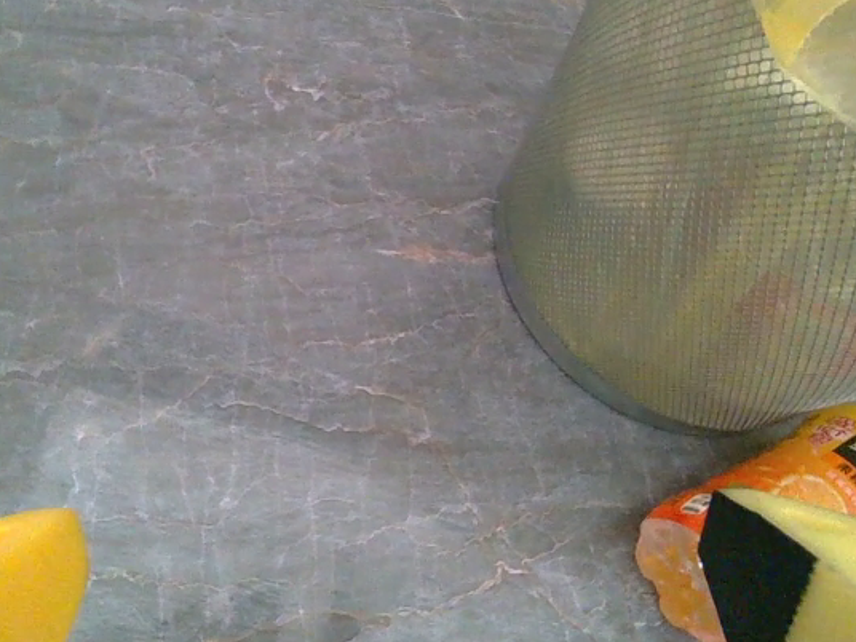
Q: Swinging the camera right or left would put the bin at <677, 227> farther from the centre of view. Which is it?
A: left
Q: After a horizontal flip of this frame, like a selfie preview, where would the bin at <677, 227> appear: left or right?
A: left
